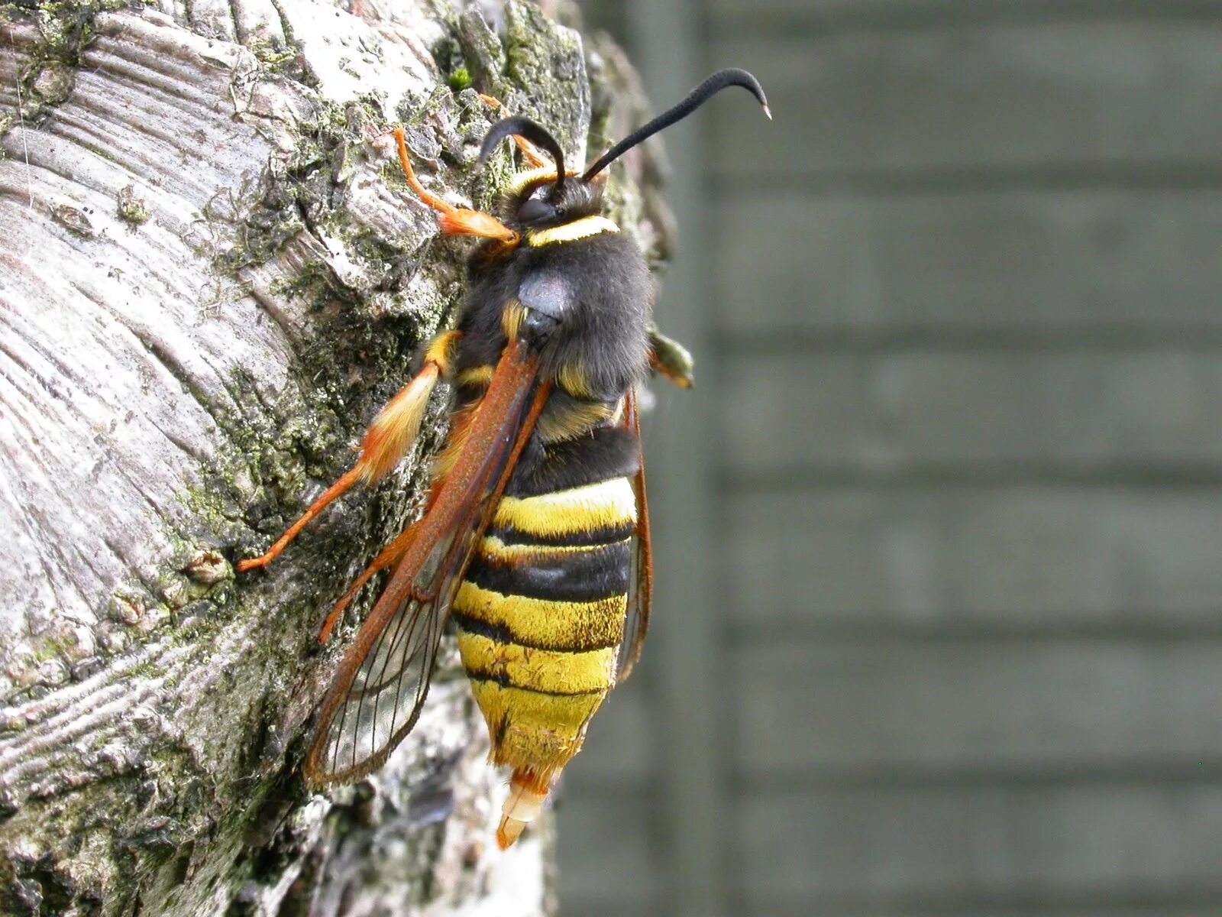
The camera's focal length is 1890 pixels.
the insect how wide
1.0 cm
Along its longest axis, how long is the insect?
2.8 cm
